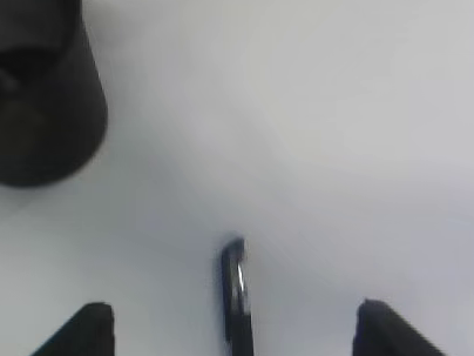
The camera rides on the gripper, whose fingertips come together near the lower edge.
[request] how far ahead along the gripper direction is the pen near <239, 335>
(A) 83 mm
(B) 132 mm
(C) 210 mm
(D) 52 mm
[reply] B
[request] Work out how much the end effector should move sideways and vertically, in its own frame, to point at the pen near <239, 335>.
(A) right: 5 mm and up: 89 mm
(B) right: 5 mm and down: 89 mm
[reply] B
